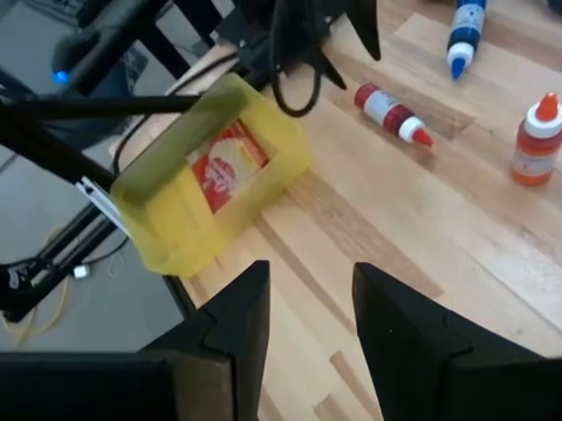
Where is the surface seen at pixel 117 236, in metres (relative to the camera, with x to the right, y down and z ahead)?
(-0.352, 0.057, 0.815)

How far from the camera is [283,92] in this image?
0.583 m

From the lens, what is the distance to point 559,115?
11.97 inches

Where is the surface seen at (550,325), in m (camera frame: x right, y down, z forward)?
(0.234, 0.100, 0.328)

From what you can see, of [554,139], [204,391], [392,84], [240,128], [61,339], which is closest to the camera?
[204,391]

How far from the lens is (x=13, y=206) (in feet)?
7.976

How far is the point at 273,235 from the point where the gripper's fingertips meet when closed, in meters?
0.376

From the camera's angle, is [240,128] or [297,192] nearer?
[297,192]

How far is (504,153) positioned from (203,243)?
36.0cm

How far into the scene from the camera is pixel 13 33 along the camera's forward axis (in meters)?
1.019

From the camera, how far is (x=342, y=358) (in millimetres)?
388

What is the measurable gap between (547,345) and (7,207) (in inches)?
115.51

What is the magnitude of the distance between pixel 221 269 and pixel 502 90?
40.0 centimetres

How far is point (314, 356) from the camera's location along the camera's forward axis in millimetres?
401

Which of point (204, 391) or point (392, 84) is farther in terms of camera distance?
point (392, 84)

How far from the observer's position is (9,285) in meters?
0.598

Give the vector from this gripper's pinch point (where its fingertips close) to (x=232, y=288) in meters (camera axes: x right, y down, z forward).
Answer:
(-0.021, -0.002, -0.024)

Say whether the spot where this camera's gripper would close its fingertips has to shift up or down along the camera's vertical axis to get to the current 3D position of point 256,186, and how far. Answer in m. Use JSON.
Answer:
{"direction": "up", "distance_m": 0.049}

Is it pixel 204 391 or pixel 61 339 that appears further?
pixel 61 339

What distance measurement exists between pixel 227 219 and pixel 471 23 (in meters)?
0.377

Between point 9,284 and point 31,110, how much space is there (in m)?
0.315

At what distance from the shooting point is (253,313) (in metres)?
0.075

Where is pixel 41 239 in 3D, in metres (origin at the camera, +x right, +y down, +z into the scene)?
(-1.376, 0.165, 2.158)

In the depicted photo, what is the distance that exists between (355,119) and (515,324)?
300 mm

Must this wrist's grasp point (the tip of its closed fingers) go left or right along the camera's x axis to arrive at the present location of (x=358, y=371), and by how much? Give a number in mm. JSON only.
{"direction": "right", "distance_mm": 68}

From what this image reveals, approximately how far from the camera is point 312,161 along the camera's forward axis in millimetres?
507

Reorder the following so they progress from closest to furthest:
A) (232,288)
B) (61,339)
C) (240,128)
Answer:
(232,288) < (240,128) < (61,339)
